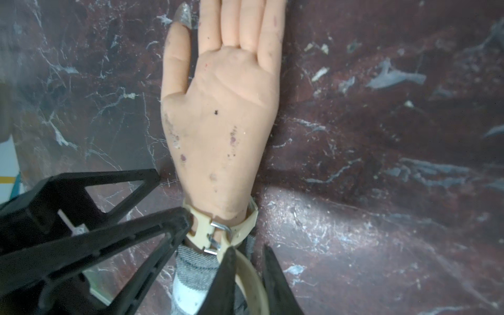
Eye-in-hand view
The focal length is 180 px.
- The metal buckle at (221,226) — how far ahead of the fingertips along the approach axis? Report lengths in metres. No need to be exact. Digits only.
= 0.02
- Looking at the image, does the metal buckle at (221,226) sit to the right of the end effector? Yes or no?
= No.
